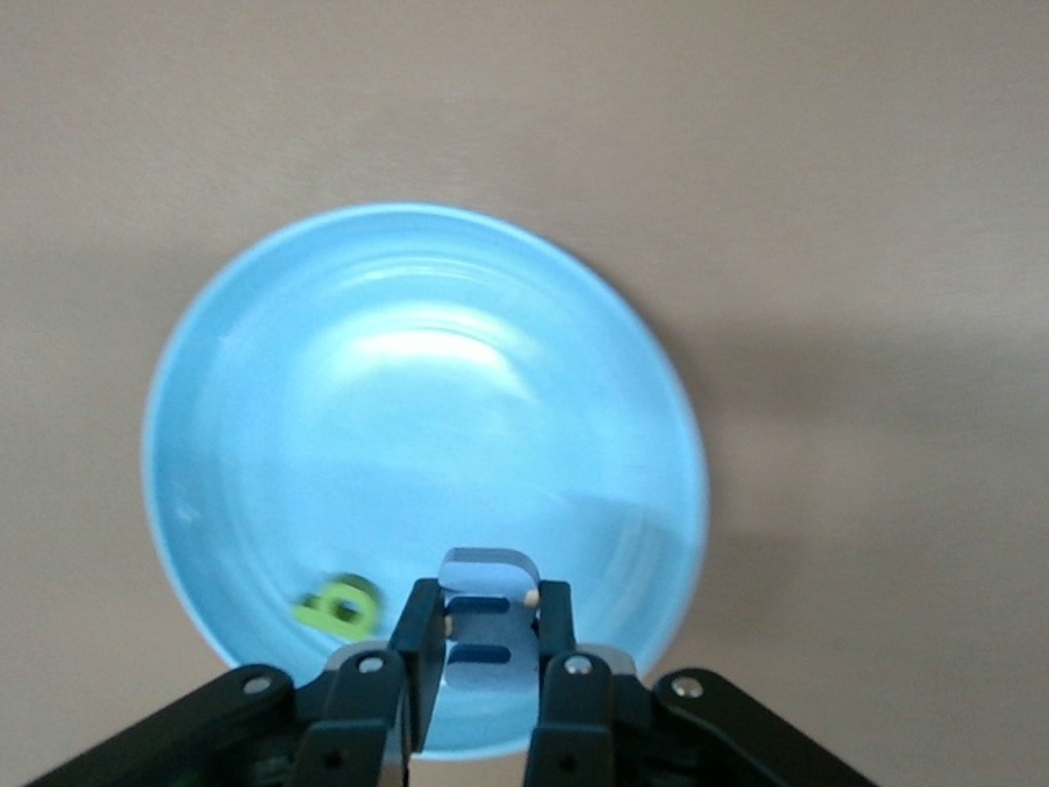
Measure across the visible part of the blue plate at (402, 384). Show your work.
Real size ~ 19.2 cm
Edge pixels: (144, 451), (695, 430)
Size in pixels = sqrt((695 - 144)**2 + (451 - 430)**2) = 551 px
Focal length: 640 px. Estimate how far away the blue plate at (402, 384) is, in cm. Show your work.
Depth = focal length * real size / size in pixels = 640 * 19.2 / 551 = 22.3 cm
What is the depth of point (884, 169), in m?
0.20
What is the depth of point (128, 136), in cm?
23.8
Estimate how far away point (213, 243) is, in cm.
24.0
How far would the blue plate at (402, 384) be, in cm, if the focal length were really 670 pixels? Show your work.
Depth = focal length * real size / size in pixels = 670 * 19.2 / 551 = 23.3 cm
